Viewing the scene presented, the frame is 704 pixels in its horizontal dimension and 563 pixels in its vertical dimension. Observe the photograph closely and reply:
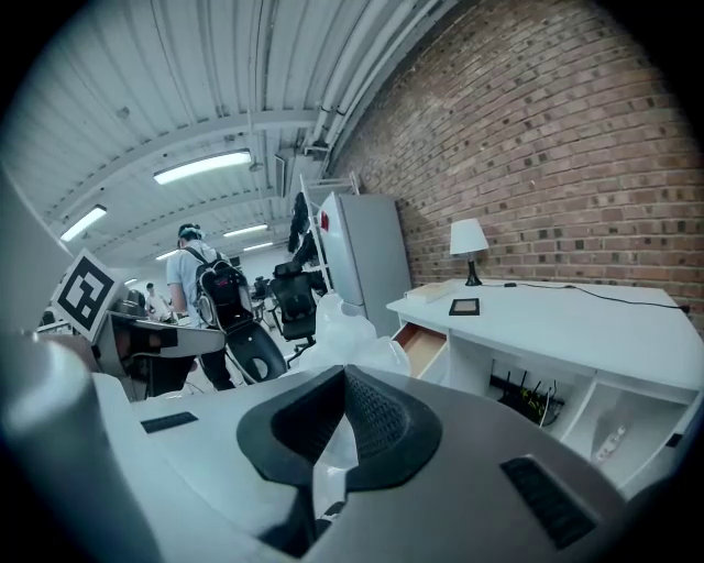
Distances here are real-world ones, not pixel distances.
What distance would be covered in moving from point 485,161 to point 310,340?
7.016 feet

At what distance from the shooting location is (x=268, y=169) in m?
2.358

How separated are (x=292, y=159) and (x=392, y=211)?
1.755 metres

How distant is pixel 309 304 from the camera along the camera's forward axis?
207.0 cm

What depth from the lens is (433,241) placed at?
45.64 inches

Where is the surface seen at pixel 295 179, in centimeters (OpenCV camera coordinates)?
(-90.8, -168.9, 241.4)

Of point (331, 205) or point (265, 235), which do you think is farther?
point (265, 235)

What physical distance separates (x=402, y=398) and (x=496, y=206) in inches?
43.24

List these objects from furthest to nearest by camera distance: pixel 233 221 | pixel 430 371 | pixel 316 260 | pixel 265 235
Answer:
pixel 265 235, pixel 233 221, pixel 316 260, pixel 430 371

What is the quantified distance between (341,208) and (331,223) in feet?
0.532

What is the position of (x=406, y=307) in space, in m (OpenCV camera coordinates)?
(0.275, 0.123, 0.793)

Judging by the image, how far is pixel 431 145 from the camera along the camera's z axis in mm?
890

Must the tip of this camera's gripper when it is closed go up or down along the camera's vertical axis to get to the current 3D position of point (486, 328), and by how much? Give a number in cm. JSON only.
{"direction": "down", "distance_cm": 9.2}

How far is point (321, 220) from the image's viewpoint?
1330 mm

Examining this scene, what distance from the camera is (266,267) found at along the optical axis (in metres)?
4.441

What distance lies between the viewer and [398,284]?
4.468 ft

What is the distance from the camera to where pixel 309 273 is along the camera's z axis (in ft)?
6.855

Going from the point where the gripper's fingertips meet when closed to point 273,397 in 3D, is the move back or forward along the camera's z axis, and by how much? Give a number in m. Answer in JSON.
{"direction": "back", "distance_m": 0.042}

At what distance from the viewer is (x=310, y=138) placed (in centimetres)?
157.4

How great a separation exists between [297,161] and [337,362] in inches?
104.72

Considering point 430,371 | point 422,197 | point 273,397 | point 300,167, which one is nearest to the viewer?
point 273,397

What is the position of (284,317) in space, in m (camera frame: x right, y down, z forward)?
(-0.813, 0.428, 1.943)

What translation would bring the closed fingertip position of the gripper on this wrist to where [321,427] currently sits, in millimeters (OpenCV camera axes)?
(-10, 32, -28)

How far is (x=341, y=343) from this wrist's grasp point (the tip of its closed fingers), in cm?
1.4

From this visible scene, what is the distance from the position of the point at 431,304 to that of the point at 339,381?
0.757m

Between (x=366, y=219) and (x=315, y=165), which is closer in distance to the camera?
(x=366, y=219)

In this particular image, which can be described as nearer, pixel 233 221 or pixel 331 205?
pixel 331 205
